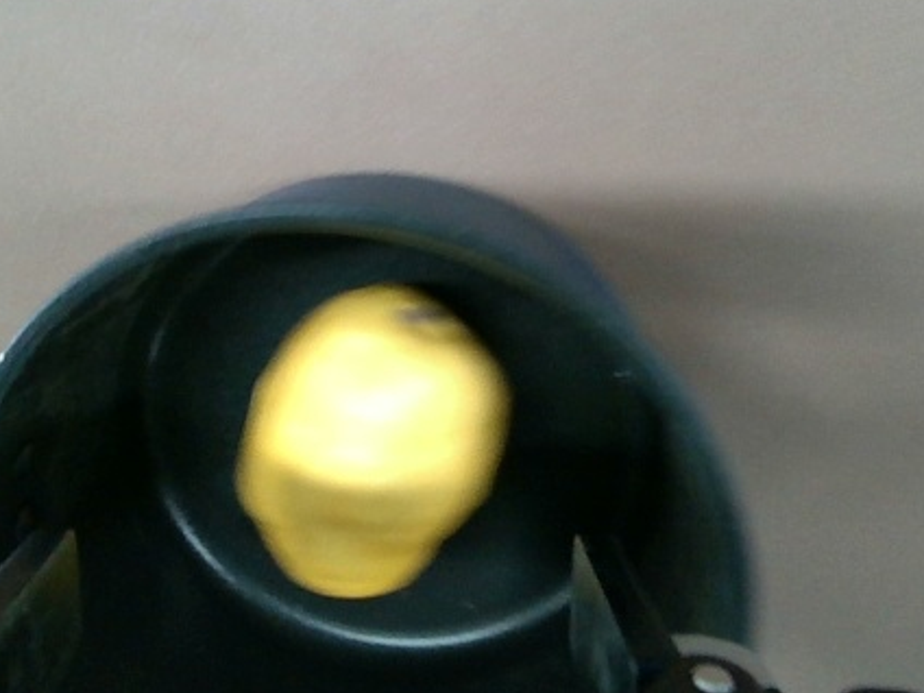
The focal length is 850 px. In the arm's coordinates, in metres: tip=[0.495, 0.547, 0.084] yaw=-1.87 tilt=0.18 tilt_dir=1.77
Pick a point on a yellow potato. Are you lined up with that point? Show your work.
Yellow potato: pixel (375, 426)
Where the gripper would land: (365, 473)
Offset right in the image ≈ 0.002 m
Offset up in the image ≈ 0.011 m
Image right, in the arm's axes = (cos(yaw), sin(yaw)) = (cos(-1.87), sin(-1.87)) = (-0.295, -0.956)
Image up, in the arm's axes = (-sin(yaw), cos(yaw)) = (0.956, -0.295)
Move = offset right × image right + offset up × image up = 0.002 × (-0.295, -0.956) + 0.011 × (0.956, -0.295) = (0.010, -0.005) m
Goal = tip + move = (0.495, 0.547) + (0.010, -0.005) = (0.505, 0.542) m
Distance to move = √(0.010² + (-0.005)²) = 0.011 m
Lined up (within 0.02 m)? 0.011 < 0.02, so yes
